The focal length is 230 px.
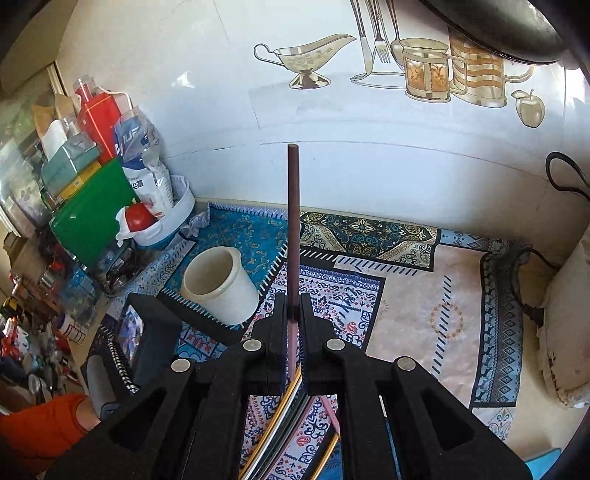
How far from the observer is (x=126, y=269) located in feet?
1.423

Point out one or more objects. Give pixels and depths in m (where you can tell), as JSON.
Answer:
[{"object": "orange sleeve", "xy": [37, 428]}, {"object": "dark brown chopstick", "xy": [294, 221], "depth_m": 0.107}, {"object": "white wall", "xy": [368, 147], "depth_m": 0.273}, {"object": "white basin", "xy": [165, 228], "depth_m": 0.436}, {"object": "black cable", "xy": [568, 174]}, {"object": "green box", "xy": [88, 221]}]

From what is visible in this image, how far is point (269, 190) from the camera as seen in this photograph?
1.407 ft

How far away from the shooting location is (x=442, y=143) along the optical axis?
8.38 inches

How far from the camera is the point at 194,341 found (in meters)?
0.330

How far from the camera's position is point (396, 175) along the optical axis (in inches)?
11.11

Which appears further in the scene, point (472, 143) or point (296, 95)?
point (296, 95)

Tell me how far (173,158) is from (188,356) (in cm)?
44.2

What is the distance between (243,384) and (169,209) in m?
0.457

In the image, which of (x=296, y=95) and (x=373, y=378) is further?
(x=296, y=95)

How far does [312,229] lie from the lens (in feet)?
1.406

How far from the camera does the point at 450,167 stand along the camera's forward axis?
0.752 ft

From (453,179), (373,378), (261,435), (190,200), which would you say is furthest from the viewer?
(190,200)

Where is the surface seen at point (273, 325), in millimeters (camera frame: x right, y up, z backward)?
(-7, -35, -93)

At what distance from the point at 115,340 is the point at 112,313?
0.356m

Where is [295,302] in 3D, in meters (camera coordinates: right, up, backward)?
(0.003, -0.029, -0.112)

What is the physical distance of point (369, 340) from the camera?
0.269m

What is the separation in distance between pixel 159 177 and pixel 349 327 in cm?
43.3
